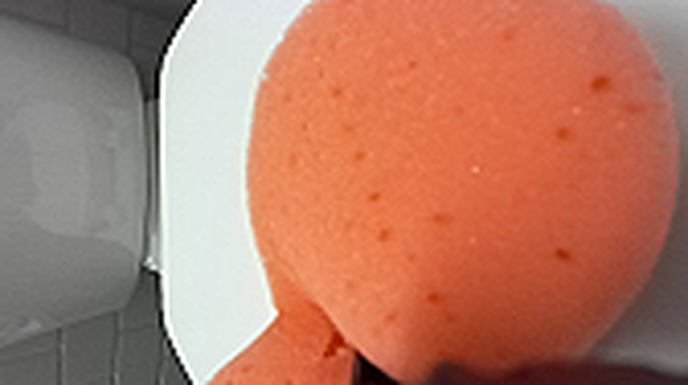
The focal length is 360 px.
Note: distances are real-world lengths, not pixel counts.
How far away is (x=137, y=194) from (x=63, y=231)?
79 mm

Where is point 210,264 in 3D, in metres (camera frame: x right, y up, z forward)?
(-0.113, -0.063, 0.328)

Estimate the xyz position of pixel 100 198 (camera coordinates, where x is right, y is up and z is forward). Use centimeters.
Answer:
(-25.4, -0.3, 38.7)

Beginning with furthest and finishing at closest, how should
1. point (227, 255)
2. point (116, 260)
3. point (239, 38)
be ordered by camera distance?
point (116, 260)
point (227, 255)
point (239, 38)

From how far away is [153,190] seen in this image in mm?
432

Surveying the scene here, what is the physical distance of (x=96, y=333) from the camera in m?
0.584

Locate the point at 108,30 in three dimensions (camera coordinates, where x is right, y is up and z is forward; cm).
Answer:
(-33.4, 24.4, 52.6)

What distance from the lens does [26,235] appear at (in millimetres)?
349

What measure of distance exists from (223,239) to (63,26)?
1.393 feet

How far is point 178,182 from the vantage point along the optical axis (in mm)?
340

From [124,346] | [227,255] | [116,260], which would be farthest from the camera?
[124,346]

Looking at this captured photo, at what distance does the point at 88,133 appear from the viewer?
0.371 metres

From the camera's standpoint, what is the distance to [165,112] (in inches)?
13.22

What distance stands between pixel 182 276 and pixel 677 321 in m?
0.349

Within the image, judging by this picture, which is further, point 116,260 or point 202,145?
point 116,260

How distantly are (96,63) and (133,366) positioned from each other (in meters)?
0.525

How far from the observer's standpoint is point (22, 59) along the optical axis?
337mm

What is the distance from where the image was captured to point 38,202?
1.151 feet

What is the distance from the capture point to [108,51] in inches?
16.00

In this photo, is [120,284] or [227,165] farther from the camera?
[120,284]

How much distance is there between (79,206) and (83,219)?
1.4 cm

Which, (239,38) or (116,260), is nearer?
(239,38)

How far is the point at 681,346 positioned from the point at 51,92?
47.1cm
